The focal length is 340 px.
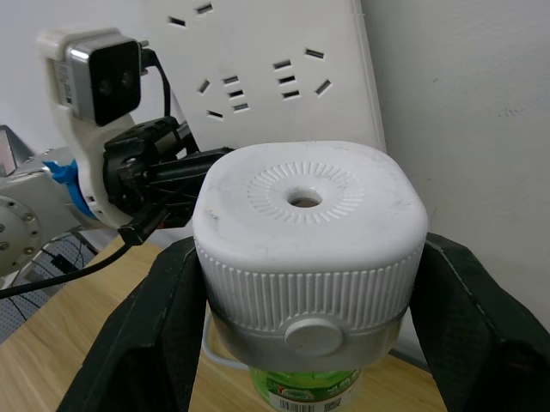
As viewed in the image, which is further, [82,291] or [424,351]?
[82,291]

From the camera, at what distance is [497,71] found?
13.7cm

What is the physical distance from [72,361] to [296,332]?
0.464 metres

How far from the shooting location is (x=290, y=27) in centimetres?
12.6

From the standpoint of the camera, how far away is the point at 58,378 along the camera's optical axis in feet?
1.317

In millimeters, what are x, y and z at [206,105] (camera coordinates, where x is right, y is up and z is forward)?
(-34, 47, 159)

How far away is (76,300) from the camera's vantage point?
1.614 feet

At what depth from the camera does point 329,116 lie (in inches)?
5.66

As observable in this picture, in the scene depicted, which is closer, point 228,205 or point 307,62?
point 228,205

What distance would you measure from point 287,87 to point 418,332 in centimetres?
10.4

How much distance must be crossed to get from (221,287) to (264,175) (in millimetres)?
35

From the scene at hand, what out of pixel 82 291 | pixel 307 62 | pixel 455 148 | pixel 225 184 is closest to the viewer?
pixel 225 184

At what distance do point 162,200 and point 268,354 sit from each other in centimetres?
11.5

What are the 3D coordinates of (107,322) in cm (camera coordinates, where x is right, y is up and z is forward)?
(-3.2, -2.3, 6.3)

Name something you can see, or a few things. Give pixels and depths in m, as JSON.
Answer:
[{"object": "green liquid bottle", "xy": [306, 390], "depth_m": 0.092}]

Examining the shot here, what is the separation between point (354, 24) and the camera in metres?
0.120

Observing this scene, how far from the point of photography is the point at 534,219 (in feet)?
0.570

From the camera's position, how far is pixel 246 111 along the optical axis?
0.501ft
